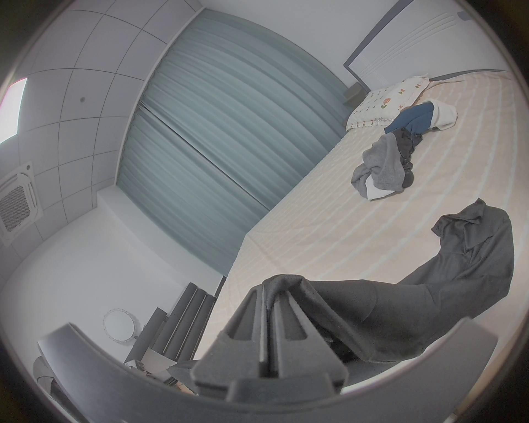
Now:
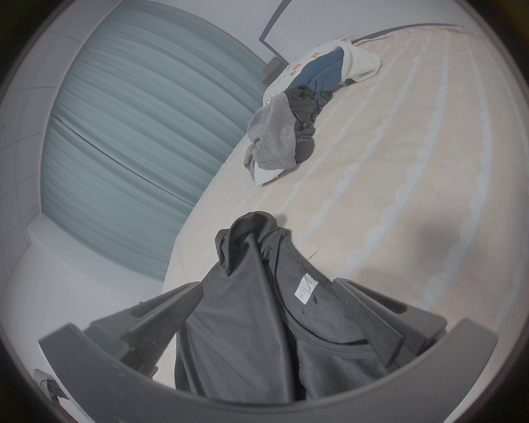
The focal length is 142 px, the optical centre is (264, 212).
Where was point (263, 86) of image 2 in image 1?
[344, 108]
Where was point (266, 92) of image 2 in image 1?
[352, 117]
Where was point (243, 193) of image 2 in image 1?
[349, 203]
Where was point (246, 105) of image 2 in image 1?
[329, 125]
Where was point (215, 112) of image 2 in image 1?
[300, 128]
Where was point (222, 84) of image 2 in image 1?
[308, 103]
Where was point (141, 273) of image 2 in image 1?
[199, 257]
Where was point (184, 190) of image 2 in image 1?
[261, 194]
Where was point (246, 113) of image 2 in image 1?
[328, 132]
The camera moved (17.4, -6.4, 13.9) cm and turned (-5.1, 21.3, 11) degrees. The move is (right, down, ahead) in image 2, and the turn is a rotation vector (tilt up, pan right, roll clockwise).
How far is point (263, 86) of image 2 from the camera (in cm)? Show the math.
Match in image 1: (344, 108)
Lens distortion: too large to triangulate
Estimated depth ≈ 118.1 cm
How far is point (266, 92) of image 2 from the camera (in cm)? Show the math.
Match in image 1: (352, 117)
Lens distortion: too large to triangulate
Estimated depth ≈ 85.4 cm
